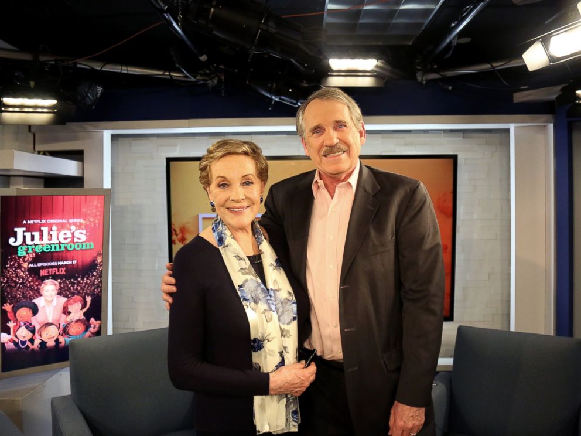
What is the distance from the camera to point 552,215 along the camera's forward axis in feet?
12.7

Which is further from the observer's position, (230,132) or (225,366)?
(230,132)

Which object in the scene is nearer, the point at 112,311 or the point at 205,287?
the point at 205,287

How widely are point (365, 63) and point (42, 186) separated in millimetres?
3168

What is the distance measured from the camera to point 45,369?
132 inches

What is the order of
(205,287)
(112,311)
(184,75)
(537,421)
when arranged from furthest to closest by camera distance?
(112,311)
(184,75)
(537,421)
(205,287)

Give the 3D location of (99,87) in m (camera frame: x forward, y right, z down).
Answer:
(3.63, -1.53, -1.05)

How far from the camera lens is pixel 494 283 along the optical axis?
435 centimetres

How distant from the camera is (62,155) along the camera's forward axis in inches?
169

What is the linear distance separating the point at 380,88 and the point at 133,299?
313 centimetres

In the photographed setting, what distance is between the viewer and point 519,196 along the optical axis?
13.0 feet

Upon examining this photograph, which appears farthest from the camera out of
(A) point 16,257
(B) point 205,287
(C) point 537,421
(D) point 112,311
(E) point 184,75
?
(D) point 112,311

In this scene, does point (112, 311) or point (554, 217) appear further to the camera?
point (112, 311)

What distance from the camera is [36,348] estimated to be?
330 cm

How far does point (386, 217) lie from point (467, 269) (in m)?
3.07

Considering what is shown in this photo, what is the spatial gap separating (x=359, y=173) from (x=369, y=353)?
0.67m

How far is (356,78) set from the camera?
10.9 feet

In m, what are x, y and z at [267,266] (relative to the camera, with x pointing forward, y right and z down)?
(1.66, -0.08, 0.18)

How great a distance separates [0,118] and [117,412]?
7.50 feet

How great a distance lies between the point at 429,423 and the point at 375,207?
2.80ft

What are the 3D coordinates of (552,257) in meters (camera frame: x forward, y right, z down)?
(3.88, 2.25, 0.34)

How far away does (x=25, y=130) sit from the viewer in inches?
160

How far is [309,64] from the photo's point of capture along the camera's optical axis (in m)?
2.65
